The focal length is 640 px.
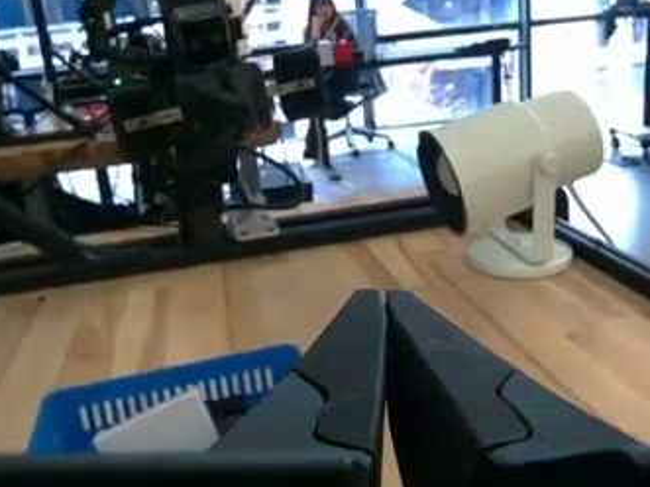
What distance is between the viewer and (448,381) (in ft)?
0.239

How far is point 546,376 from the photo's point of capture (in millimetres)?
451

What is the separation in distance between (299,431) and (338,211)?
742 mm

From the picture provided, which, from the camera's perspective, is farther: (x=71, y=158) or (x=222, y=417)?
(x=71, y=158)

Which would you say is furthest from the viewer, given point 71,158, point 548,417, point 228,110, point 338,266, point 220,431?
point 71,158

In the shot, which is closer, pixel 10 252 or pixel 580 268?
pixel 580 268

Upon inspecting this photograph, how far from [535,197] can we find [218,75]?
0.305 m

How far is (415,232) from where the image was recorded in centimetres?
75.0

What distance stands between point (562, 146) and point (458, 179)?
0.103 meters

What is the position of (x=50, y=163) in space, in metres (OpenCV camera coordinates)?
(-0.697, -0.203, 1.621)

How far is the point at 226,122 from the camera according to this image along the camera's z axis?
513 millimetres

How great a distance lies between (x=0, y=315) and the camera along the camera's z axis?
0.644 m

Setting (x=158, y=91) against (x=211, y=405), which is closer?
(x=211, y=405)

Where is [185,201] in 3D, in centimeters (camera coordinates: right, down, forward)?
(-15.2, -4.7, 70.3)

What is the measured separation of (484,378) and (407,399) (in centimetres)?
1.8

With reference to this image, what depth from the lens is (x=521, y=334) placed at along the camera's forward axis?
1.662 ft

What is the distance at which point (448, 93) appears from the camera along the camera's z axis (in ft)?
13.547

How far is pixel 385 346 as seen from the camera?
0.088m

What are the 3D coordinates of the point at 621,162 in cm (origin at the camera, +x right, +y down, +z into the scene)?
(176.2, -48.6, 374.9)

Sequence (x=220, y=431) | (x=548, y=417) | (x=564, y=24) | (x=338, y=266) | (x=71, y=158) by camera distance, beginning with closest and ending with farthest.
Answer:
(x=548, y=417)
(x=220, y=431)
(x=338, y=266)
(x=71, y=158)
(x=564, y=24)

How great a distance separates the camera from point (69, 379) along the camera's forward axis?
20.00 inches

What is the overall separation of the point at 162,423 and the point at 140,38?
373 mm

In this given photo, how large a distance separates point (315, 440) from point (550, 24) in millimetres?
4605
